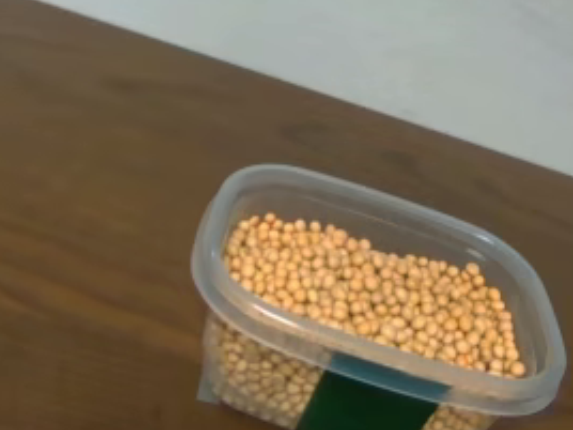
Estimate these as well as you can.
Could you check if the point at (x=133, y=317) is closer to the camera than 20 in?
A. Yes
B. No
A.
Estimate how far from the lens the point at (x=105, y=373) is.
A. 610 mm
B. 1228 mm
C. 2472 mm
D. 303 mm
D.
